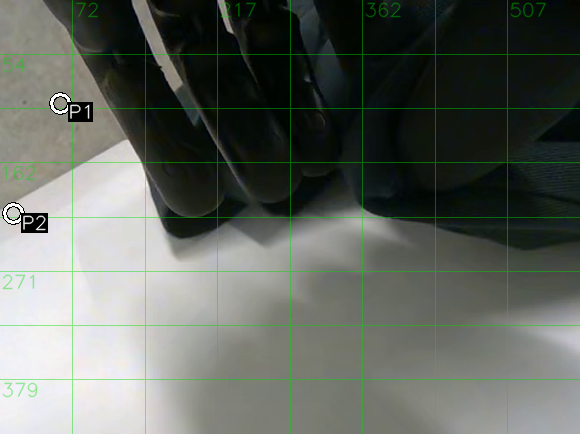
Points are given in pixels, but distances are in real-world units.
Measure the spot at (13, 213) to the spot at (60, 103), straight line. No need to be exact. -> 15 centimetres
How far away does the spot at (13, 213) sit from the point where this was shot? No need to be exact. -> 51 centimetres
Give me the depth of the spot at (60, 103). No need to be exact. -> 58 centimetres
